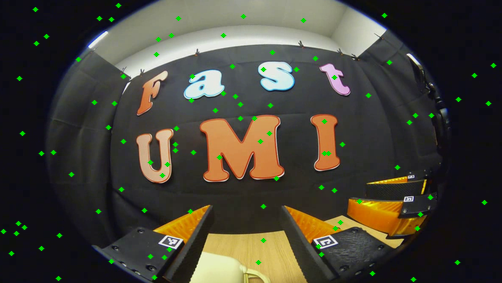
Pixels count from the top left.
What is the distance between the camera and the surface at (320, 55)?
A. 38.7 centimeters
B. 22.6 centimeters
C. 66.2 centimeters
C
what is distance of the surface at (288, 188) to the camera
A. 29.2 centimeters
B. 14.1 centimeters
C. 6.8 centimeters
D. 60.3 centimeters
D
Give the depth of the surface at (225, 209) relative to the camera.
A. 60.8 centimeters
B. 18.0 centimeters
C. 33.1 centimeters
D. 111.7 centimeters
A
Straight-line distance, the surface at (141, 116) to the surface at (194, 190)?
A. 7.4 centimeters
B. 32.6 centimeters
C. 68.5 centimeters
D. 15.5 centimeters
C
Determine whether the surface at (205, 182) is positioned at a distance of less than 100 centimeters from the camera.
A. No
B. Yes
B
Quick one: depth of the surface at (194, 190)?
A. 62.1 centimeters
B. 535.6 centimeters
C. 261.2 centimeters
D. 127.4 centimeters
A
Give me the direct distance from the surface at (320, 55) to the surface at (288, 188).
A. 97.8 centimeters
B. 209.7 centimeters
A
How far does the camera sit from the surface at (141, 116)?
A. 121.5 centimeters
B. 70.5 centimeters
B
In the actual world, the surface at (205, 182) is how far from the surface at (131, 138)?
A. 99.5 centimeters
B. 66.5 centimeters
B
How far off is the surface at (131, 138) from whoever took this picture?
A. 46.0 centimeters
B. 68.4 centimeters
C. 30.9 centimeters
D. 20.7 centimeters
B
